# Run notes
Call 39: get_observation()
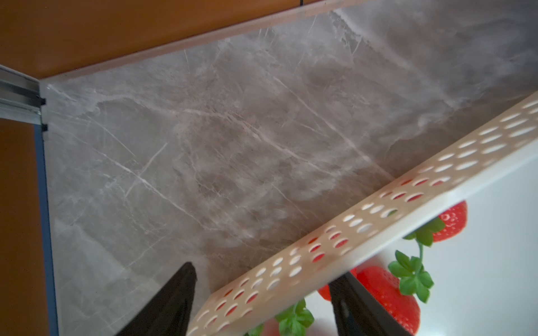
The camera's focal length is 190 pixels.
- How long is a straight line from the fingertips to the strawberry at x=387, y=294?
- 3.7 inches
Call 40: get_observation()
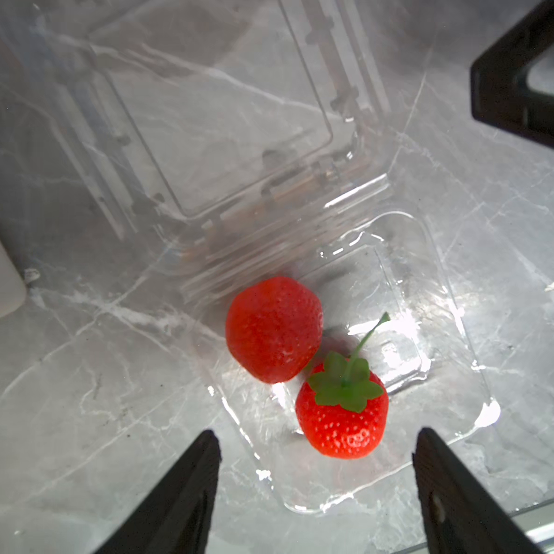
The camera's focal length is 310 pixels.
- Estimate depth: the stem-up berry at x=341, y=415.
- 4.8 inches
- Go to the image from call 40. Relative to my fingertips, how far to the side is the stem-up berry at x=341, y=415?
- right: 0.3 inches
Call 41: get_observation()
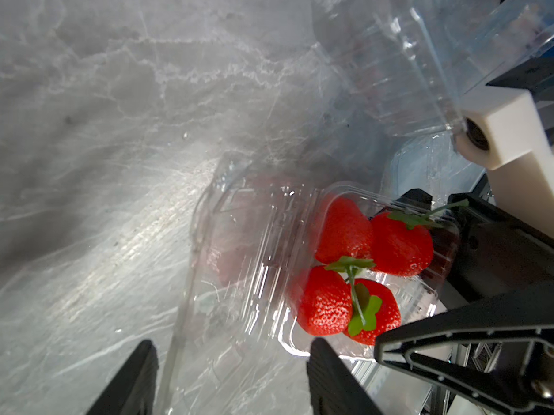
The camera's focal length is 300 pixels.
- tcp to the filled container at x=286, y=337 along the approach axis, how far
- 3.3 inches
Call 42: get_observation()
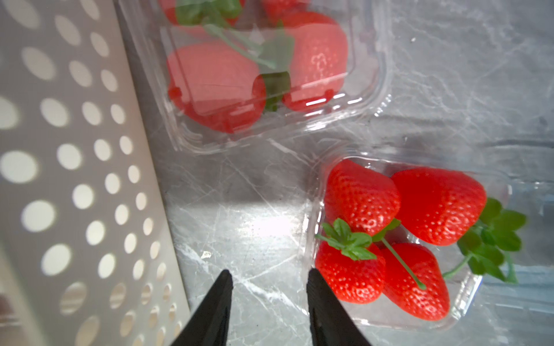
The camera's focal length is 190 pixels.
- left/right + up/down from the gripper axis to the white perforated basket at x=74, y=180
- left: 3.0 inches / up: 2.0 inches
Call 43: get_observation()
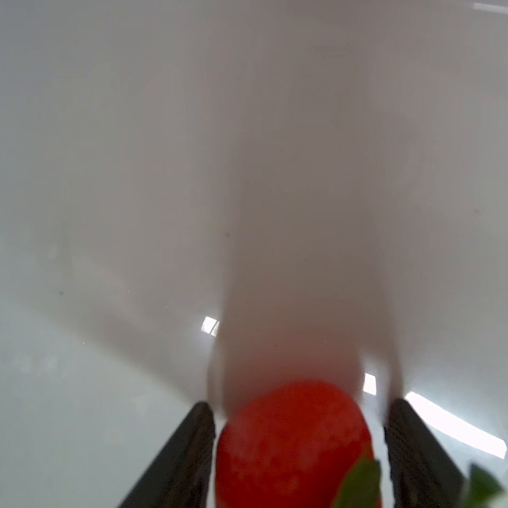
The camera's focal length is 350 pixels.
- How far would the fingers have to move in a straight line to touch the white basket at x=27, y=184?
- 3.5 inches
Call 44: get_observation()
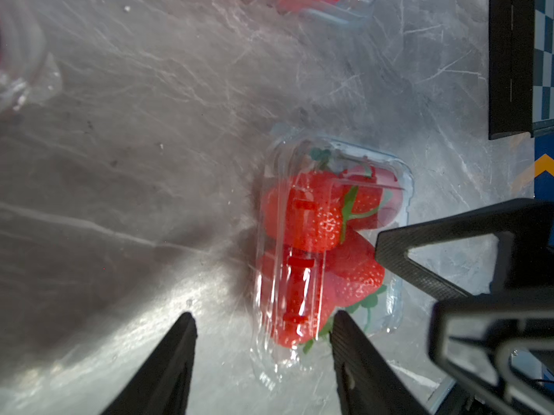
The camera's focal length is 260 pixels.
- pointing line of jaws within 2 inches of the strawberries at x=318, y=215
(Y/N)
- Y
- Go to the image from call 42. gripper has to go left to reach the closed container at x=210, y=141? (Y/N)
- Y
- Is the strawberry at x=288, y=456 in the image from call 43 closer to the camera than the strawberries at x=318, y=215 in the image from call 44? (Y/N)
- Y
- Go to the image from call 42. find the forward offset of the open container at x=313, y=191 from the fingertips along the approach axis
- 1.8 inches
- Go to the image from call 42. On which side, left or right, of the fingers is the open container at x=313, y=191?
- right
